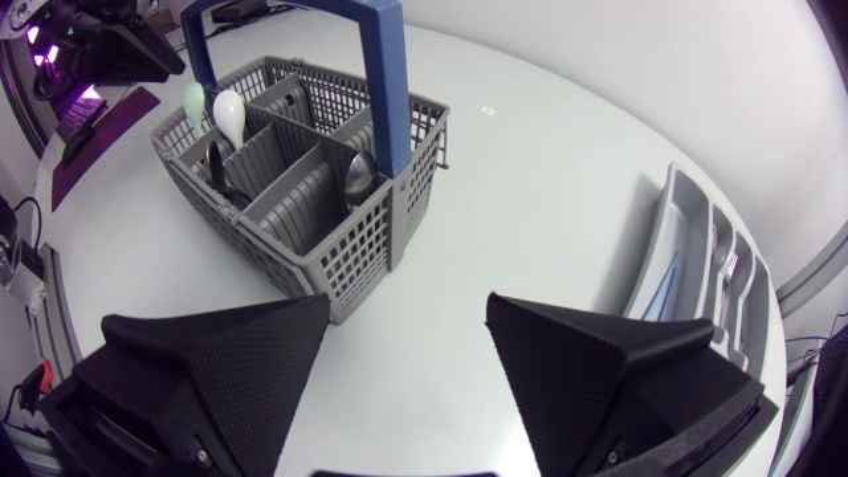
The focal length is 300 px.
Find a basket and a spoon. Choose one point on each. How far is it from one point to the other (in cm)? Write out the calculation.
Basket: at (325, 249), depth: about 13.7 cm
Spoon: at (361, 179), depth: about 14.9 cm
Offset in the image plane: about 3.7 cm
Depth offset = 14.9 - 13.7 = 1.2 cm
Distance = sqrt(offset in the image plane^2 + depth offset^2) = sqrt(3.7^2 + 1.2^2) = 3.9 cm
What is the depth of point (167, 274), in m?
0.234
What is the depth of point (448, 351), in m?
0.220
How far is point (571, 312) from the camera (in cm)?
7.1
